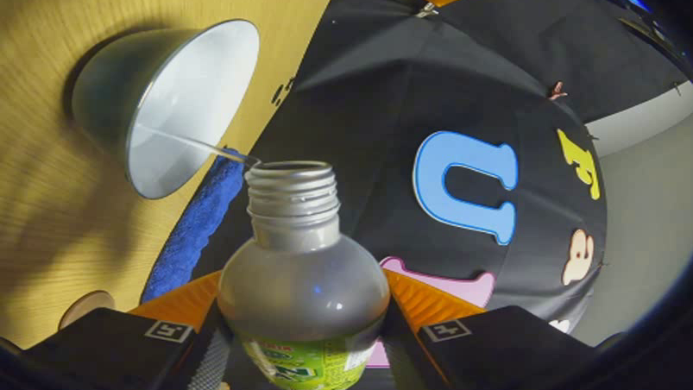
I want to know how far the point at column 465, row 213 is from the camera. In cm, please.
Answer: 59.1
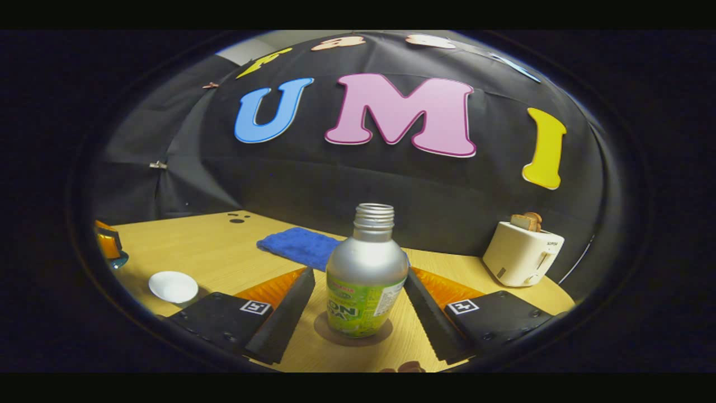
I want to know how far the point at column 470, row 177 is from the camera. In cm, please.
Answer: 36.7
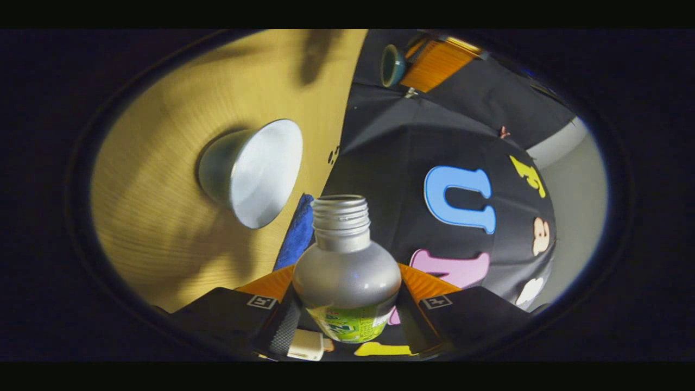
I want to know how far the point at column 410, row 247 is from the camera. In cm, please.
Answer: 49.3
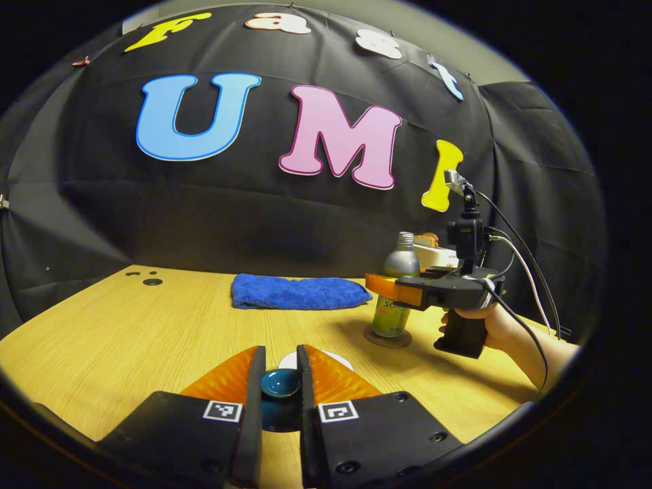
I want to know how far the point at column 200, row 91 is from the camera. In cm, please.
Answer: 35.1
